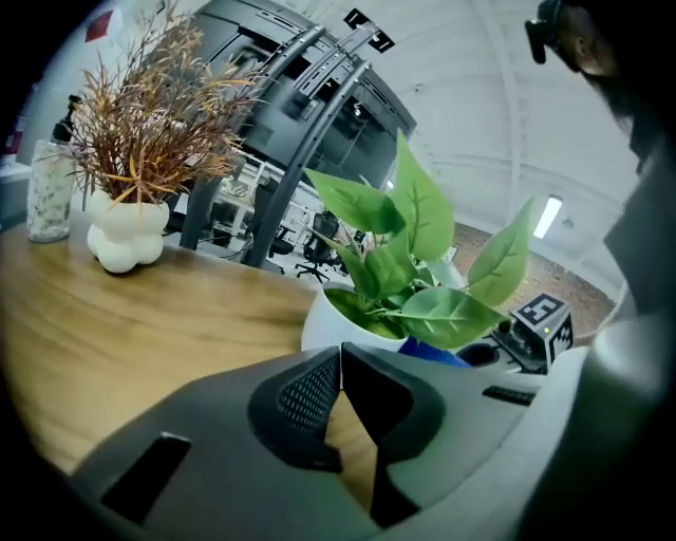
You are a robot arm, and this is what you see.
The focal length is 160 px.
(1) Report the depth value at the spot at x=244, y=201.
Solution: 1.63 metres from the camera.
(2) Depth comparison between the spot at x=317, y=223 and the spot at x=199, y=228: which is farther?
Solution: The spot at x=317, y=223 is deeper.
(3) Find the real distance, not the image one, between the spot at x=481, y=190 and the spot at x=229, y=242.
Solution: approx 3.99 metres
